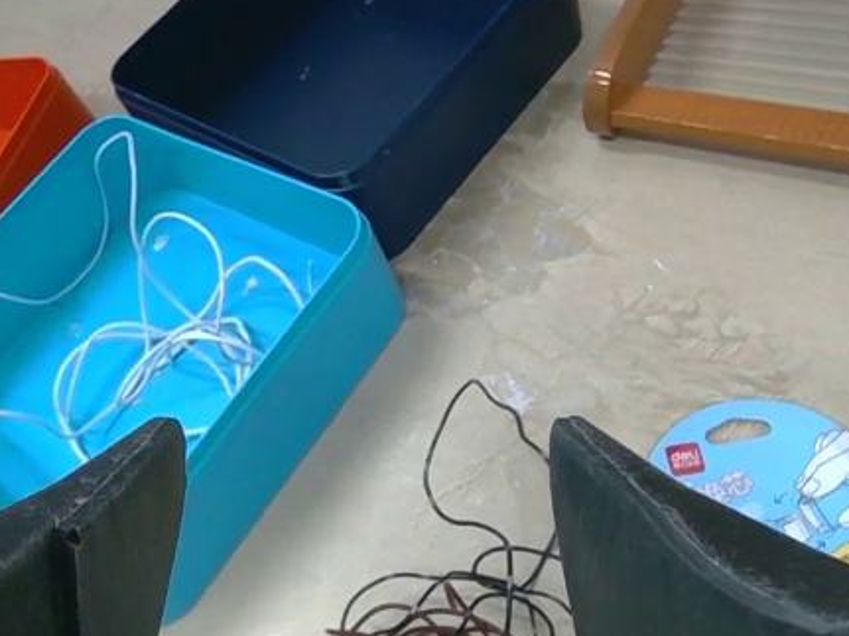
### Facing the same way as the lens, would the correction-tape pack be off to your left or right?
A: left
B: right
B: right

### During a right-to-left gripper sweep in the camera's view, is the correction-tape pack reached before or after the gripper's present spot?
A: after
B: before
B: before

